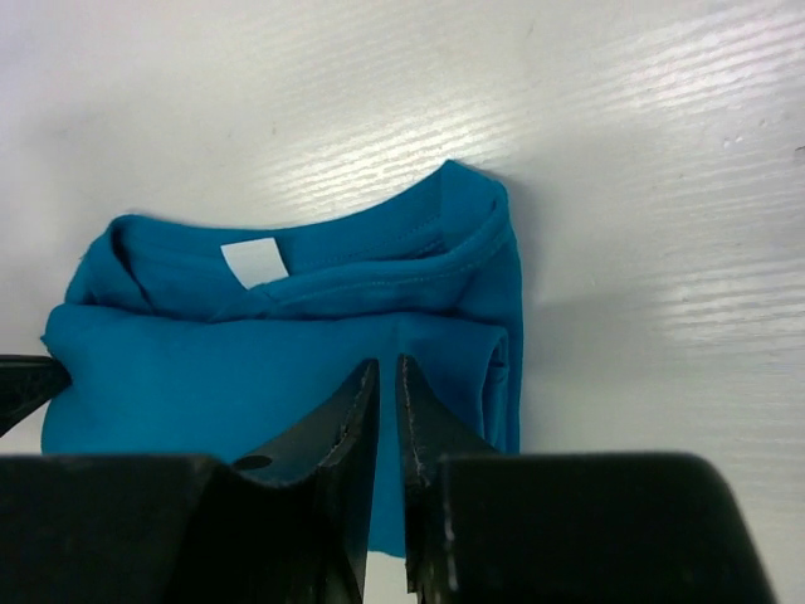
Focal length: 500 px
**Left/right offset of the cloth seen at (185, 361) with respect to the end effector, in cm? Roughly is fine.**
left: 8 cm

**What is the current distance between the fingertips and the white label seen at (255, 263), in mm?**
83 mm

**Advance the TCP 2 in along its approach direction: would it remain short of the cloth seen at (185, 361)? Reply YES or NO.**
NO

